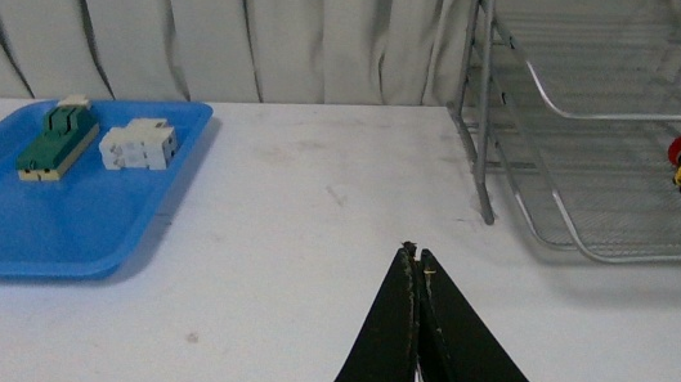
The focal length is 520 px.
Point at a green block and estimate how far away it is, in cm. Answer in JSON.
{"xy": [58, 140], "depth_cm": 59.5}
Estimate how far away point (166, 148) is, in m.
0.59
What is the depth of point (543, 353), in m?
0.39
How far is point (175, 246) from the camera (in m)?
0.49
